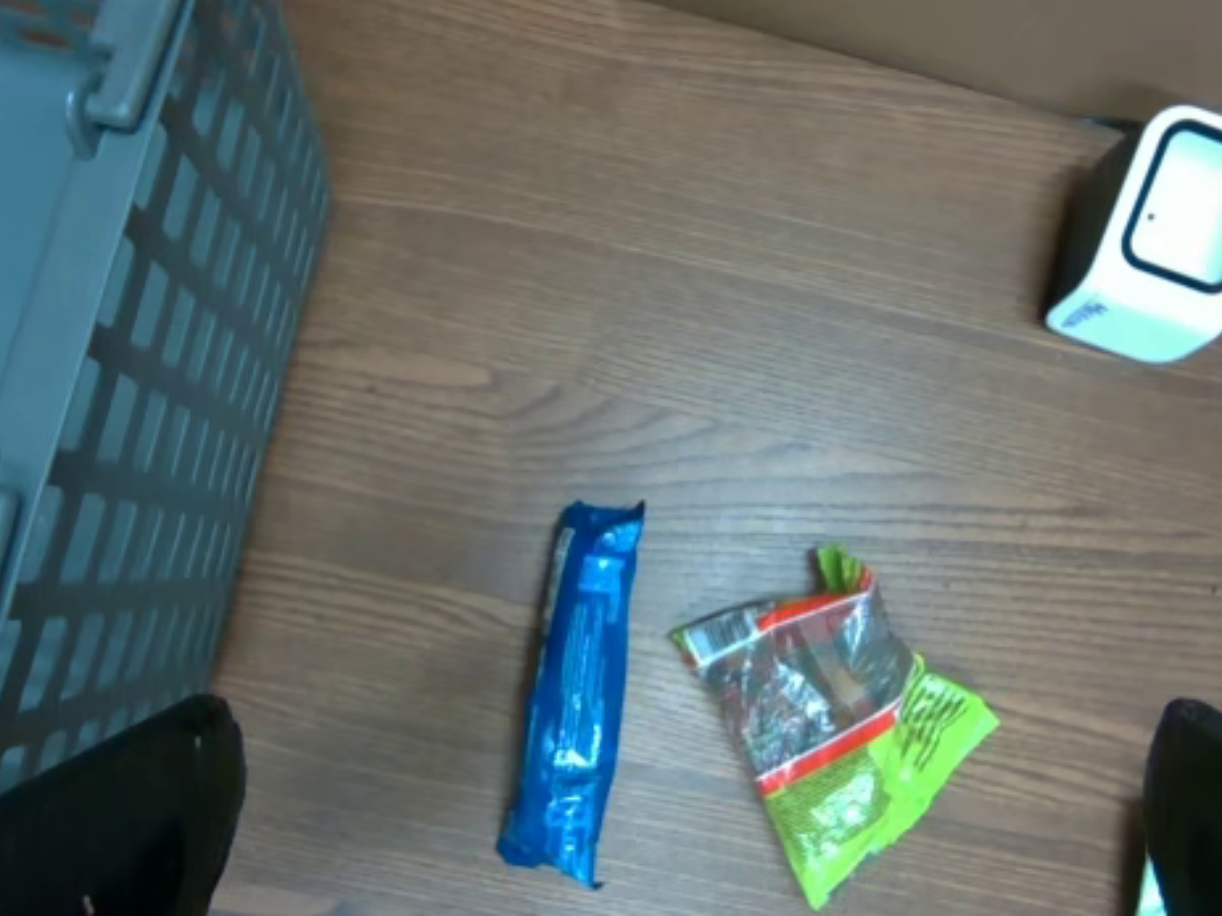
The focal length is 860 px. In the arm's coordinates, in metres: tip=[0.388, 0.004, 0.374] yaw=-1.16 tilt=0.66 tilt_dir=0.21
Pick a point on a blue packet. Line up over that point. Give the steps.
Blue packet: pixel (576, 706)
Spot straight below the gripper: (568, 633)
Offset right in the picture ≈ 0.005 m
Offset up in the picture ≈ -0.035 m
Picture right, in the arm's axes = (cos(yaw), sin(yaw)) = (cos(-1.16), sin(-1.16)) = (0.399, -0.917)
Picture up, in the arm's axes = (-sin(yaw), cos(yaw)) = (0.917, 0.399)
Move = offset right · picture right + offset up · picture up = 0.005 · (0.399, -0.917) + (-0.035) · (0.917, 0.399) = (-0.030, -0.019) m
Target = tip + move = (0.388, 0.004) + (-0.030, -0.019) = (0.358, -0.015) m
Length of the move = √((-0.030)² + (-0.019)²) = 0.036 m
Lined up before the move (within 0.02 m)? 0.036 ≥ 0.02, so no
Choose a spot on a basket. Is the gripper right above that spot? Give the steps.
Basket: pixel (83, 167)
Spot straight below the gripper: (568, 633)
Offset right in the picture ≈ -0.132 m
Offset up in the picture ≈ 0.118 m
Picture right, in the arm's axes = (cos(yaw), sin(yaw)) = (cos(-1.16), sin(-1.16)) = (0.399, -0.917)
Picture up, in the arm's axes = (-sin(yaw), cos(yaw)) = (0.917, 0.399)
Move = offset right · picture right + offset up · picture up = -0.132 · (0.399, -0.917) + 0.118 · (0.917, 0.399) = (0.056, 0.168) m
Target = tip + move = (0.388, 0.004) + (0.056, 0.168) = (0.444, 0.172) m
Length of the move = √(0.056² + 0.168²) = 0.177 m
Lined up (within 0.02 m)? 0.177 ≥ 0.02, so no
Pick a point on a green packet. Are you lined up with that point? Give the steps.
Green packet: pixel (856, 729)
Spot straight below the gripper: (568, 633)
Offset right in the picture ≈ 0.147 m
Offset up in the picture ≈ -0.046 m
Picture right, in the arm's axes = (cos(yaw), sin(yaw)) = (cos(-1.16), sin(-1.16)) = (0.399, -0.917)
Picture up, in the arm's axes = (-sin(yaw), cos(yaw)) = (0.917, 0.399)
Move = offset right · picture right + offset up · picture up = 0.147 · (0.399, -0.917) + (-0.046) · (0.917, 0.399) = (0.016, -0.153) m
Target = tip + move = (0.388, 0.004) + (0.016, -0.153) = (0.404, -0.149) m
Length of the move = √(0.016² + (-0.153)²) = 0.154 m
Lined up (within 0.02 m)? 0.154 ≥ 0.02, so no
